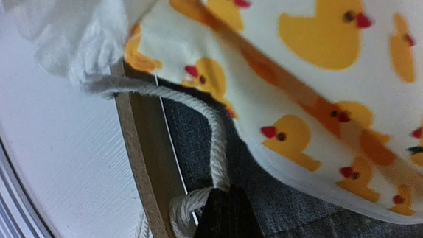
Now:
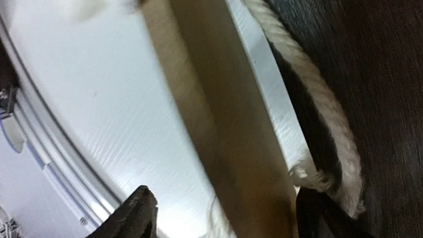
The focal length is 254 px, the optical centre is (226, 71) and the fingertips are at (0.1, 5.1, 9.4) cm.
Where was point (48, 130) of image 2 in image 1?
[1, 168]
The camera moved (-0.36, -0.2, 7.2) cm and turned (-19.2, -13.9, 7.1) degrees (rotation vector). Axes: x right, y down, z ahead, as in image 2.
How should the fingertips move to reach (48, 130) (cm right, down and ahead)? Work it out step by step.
Same point in image 1: (1, 168)
Lens distortion: too large to triangulate
Depth ~ 23.7 cm
Right of the camera ~ -20.4 cm
Down from the camera ~ 6.7 cm
Offset = (right, down, depth) - fingertips = (-20.4, 6.7, 23.7) - (0.1, 5.1, 9.4) = (-20.5, 1.6, 14.3) cm
Is that point where the fingertips would close? no
